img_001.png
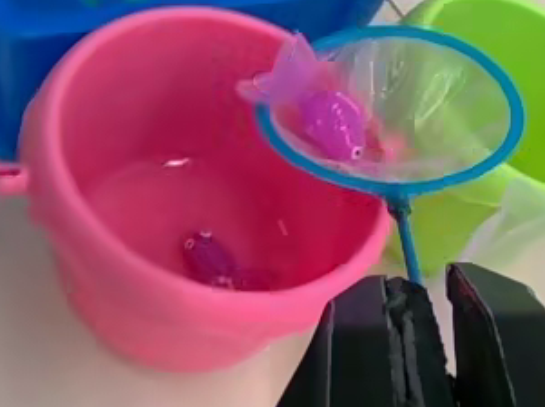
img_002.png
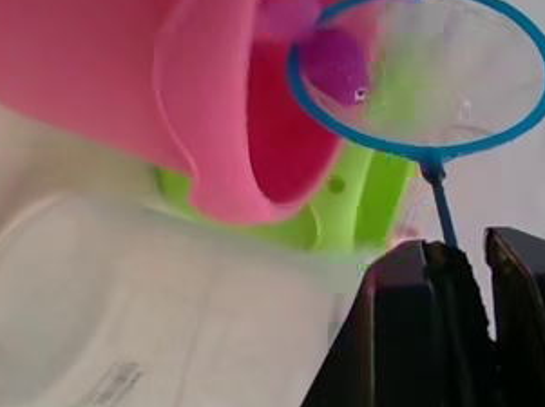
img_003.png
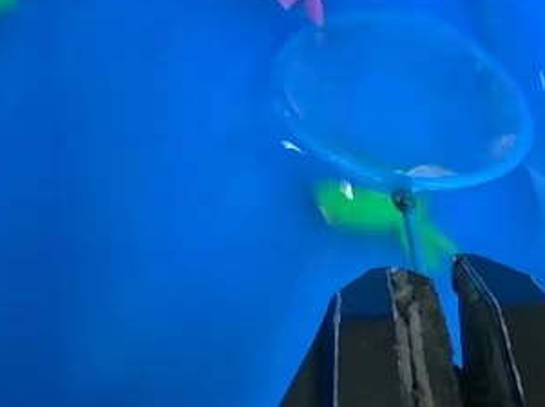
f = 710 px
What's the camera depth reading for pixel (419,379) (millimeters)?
66 mm.

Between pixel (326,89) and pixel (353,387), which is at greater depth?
Pixel (326,89).

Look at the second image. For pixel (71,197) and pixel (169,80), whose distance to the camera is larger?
Pixel (71,197).

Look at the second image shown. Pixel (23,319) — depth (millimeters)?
240 mm.

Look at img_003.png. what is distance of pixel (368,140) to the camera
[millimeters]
174 mm.

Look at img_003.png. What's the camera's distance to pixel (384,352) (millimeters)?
69 mm.

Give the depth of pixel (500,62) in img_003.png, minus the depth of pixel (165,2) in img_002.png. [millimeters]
59 mm.

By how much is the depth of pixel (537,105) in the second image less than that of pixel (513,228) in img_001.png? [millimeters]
50 mm.

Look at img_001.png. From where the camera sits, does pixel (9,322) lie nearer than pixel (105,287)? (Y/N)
N.

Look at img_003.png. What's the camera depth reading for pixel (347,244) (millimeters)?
164 mm.

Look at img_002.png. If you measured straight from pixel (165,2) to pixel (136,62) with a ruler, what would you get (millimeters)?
16 mm.

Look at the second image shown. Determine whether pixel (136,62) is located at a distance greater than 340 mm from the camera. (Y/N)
N.

